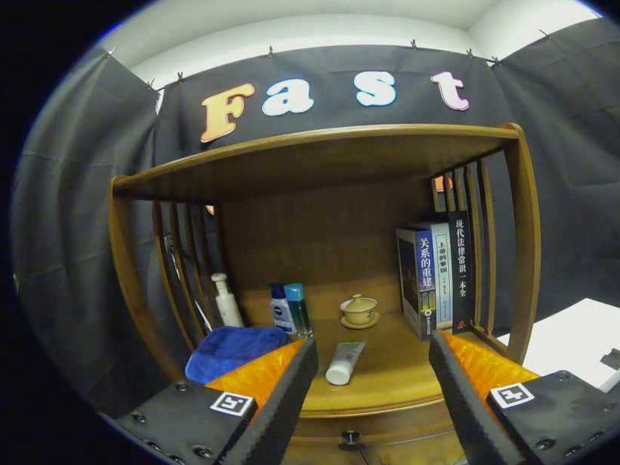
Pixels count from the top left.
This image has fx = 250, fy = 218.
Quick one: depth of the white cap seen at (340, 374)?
303 mm
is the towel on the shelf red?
no, it's blue
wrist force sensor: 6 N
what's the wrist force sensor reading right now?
the wrist force sensor reads 6 N.
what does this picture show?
a gripper's view of a wooden shelf with toiletries, a blue towel, a lidded cup and some books on it.
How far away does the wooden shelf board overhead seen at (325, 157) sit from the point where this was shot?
307 mm
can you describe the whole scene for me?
a wooden shelf unit stands in front of dark fabric, holding a blue towel, some bottles, a tube, a lidded cup on a saucer and a few upright books. colorful letters spelling "fast" are stuck to the fabric above it. two gripper fingers with orange pads and black-and-white markers reach in from the bottom.
